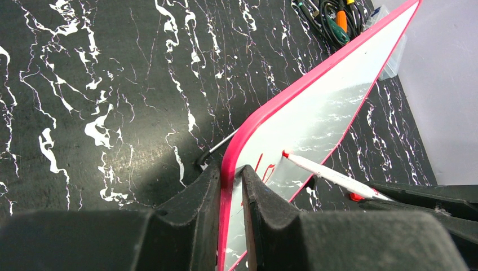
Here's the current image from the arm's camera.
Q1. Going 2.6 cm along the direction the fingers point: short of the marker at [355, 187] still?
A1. No.

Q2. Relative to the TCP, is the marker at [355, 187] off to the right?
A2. Yes.

